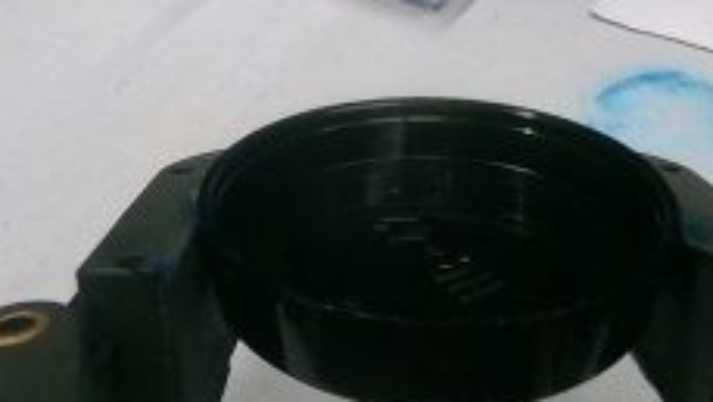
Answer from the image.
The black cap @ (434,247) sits 0.09m from the camera.
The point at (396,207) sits 0.09m from the camera.
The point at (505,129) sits 0.09m from the camera.
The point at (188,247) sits 0.07m from the camera.
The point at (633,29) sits 0.20m from the camera.
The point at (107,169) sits 0.20m from the camera.
